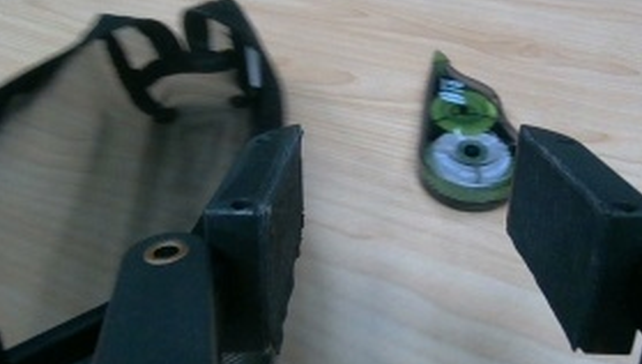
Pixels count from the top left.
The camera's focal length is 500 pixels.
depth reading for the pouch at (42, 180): 9.8 in
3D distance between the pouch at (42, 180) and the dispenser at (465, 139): 7.9 in
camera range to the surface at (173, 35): 9.3 in
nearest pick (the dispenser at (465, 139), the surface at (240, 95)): the dispenser at (465, 139)
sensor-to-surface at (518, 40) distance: 11.3 in
